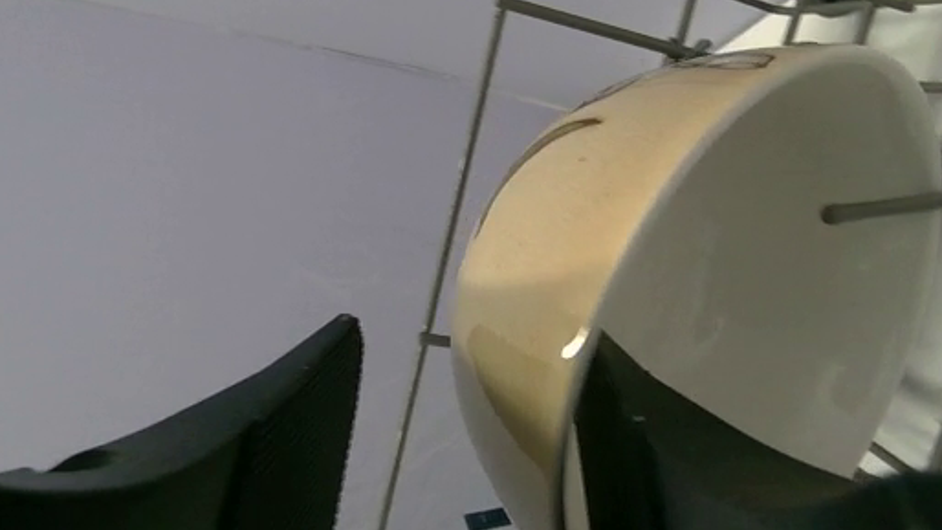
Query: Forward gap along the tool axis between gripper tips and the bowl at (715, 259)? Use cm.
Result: 3.7 centimetres.
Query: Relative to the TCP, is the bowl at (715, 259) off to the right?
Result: Yep.
